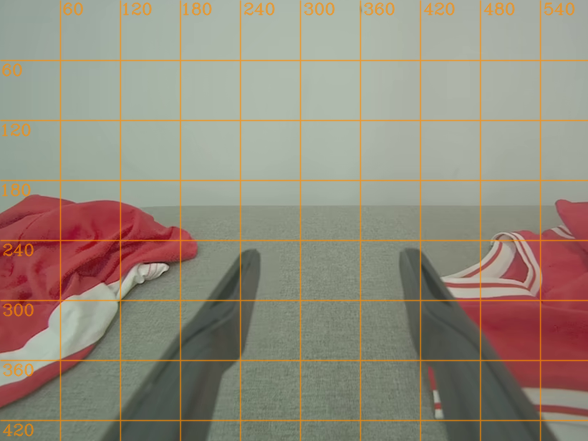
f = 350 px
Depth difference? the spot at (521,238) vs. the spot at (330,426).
5.3 inches
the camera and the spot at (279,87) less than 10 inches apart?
no
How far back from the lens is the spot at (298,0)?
20.9 inches
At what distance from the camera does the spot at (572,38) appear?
20.2 inches
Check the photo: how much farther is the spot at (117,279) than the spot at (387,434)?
4.7 inches
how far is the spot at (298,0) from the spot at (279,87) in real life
4.9 inches
